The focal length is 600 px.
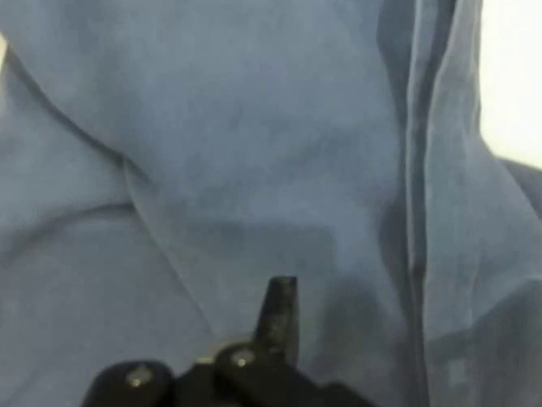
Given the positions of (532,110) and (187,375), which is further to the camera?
(532,110)

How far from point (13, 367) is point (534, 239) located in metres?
0.18

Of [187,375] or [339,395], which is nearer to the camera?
[339,395]

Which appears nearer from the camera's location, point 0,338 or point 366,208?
point 366,208

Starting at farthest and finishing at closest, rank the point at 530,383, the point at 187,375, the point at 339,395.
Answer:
the point at 530,383 → the point at 187,375 → the point at 339,395

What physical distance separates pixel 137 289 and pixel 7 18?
95mm

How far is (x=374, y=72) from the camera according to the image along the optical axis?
192 mm

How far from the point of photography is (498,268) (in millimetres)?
182

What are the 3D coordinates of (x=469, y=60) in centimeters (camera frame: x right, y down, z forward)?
(6.3, -4.5, 18.5)

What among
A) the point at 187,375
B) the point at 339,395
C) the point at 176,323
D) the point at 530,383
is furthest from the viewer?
the point at 176,323

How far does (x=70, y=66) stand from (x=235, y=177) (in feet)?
0.21

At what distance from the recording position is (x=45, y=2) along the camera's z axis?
19.9 centimetres

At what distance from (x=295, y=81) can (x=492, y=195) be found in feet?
0.24

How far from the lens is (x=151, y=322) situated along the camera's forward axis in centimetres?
20.8

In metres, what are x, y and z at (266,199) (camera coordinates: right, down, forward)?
(-0.001, -0.001, 0.195)

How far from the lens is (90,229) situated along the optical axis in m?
0.21

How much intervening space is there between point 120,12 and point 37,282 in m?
0.09

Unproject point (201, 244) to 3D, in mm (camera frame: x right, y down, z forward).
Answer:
(-22, 14, 200)

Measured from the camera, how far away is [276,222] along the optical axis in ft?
0.64

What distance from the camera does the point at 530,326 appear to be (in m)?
0.18

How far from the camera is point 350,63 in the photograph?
19.3cm

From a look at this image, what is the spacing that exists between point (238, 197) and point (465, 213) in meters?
0.07

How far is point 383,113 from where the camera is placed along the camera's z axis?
19.1 cm
